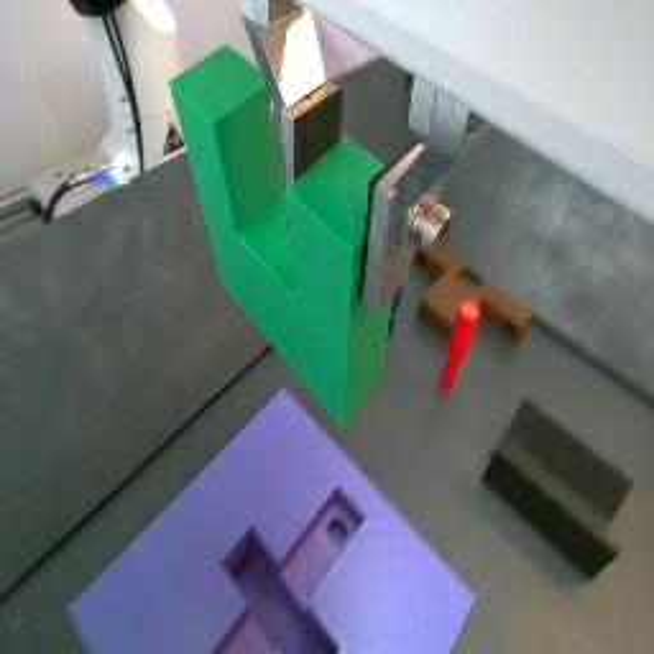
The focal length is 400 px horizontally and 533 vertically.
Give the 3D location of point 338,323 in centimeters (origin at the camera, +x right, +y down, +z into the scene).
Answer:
(0.7, -0.2, 15.4)

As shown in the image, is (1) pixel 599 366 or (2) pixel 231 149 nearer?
(2) pixel 231 149

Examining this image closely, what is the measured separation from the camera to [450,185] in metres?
0.654

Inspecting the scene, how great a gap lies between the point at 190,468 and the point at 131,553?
10.7 centimetres

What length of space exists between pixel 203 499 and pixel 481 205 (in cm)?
52.0

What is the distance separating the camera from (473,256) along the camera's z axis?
62.9 cm

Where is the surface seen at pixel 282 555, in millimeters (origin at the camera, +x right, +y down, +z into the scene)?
(-31, 143, 337)

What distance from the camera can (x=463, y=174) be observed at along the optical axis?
0.645 m

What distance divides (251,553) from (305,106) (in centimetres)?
32.0

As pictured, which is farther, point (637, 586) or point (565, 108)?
point (637, 586)

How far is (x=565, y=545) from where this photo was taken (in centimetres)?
39.4

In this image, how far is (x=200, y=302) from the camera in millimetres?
470

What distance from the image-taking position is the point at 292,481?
14.69 inches

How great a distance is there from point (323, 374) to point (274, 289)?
0.122 ft

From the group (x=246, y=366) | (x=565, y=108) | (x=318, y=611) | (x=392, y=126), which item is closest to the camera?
(x=565, y=108)

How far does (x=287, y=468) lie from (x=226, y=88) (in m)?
0.277

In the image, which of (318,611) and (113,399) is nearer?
(318,611)

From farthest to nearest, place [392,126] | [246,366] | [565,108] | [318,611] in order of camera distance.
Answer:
[392,126], [246,366], [318,611], [565,108]

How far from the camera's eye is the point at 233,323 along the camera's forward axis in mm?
495

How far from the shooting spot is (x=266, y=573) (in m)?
0.361

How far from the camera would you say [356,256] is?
0.423 ft

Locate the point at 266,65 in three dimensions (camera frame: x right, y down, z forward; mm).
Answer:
(-16, -62, 123)

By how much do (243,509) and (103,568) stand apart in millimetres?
147
